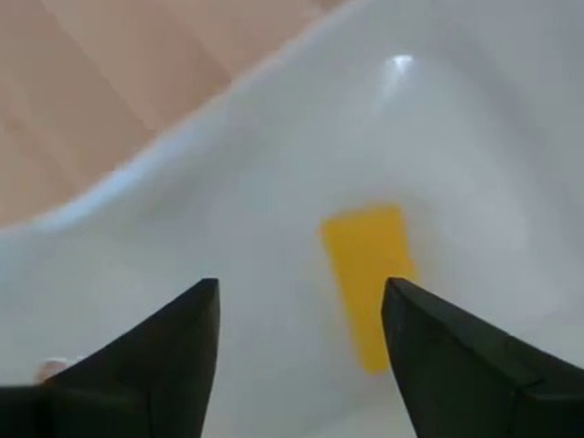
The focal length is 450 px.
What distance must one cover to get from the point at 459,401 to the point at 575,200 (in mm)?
137

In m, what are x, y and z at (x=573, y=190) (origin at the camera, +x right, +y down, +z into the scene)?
(0.107, -0.011, 0.177)

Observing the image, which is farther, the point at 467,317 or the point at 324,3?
the point at 324,3

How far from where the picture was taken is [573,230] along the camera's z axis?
17.9 centimetres

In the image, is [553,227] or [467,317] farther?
[553,227]

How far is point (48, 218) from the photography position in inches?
7.79

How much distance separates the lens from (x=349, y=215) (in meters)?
0.185

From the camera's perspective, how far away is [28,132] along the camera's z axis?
0.635 feet

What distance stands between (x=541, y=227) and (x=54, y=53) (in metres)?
0.215

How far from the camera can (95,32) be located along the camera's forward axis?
0.606ft

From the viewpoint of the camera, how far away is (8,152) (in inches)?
7.71

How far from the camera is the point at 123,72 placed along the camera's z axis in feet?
0.610

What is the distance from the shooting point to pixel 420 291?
10.0 cm

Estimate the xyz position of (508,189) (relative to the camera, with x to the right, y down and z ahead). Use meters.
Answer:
(0.084, -0.011, 0.179)

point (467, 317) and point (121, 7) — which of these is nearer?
point (467, 317)

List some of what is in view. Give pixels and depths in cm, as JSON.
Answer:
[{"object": "yellow block", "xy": [368, 283], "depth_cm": 18.7}]

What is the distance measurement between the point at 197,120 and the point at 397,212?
0.091 meters

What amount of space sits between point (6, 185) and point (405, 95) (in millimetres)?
182
